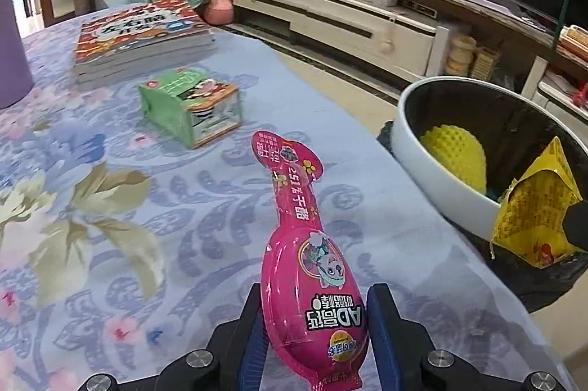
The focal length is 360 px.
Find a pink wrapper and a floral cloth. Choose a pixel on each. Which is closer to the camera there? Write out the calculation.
Pink wrapper: pixel (314, 312), depth ≈ 10.3 cm
Floral cloth: pixel (67, 243), depth ≈ 18.9 cm
Comparison: 10.3 < 18.9
Closer: pink wrapper
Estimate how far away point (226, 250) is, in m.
0.202
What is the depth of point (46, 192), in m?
0.214
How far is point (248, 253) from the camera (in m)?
0.202
